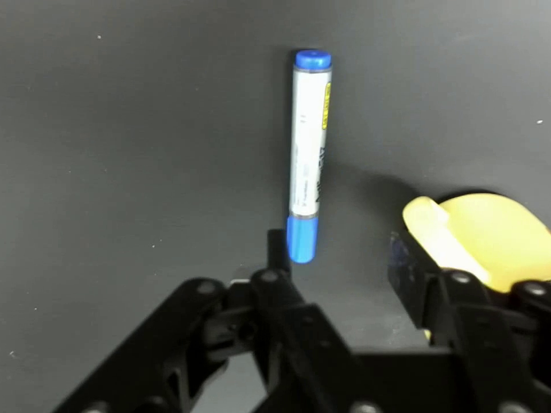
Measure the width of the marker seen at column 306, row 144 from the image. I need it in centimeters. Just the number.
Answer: 2.0
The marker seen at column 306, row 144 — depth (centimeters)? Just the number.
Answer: 23.4
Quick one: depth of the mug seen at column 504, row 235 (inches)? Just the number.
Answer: 8.6
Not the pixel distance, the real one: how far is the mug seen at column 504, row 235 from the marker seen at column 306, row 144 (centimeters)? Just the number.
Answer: 11.3
